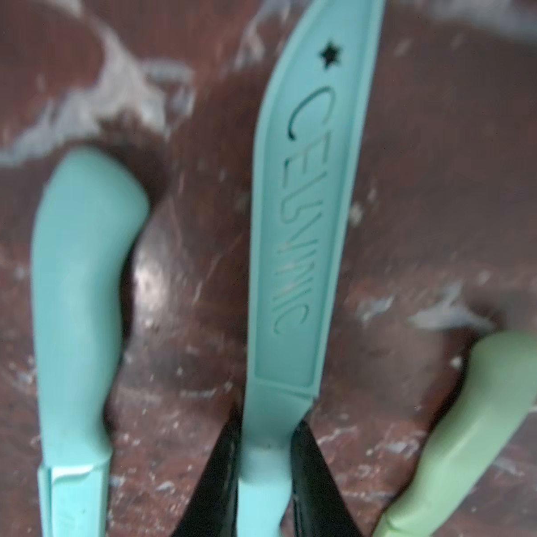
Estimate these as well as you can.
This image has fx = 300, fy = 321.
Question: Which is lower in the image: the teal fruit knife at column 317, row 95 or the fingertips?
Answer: In the image, the fingertips appear lower than the teal fruit knife at column 317, row 95.

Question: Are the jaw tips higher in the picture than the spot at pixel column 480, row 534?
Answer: Yes.

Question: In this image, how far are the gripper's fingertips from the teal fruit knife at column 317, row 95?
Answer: The teal fruit knife at column 317, row 95 is 3.5 in away.

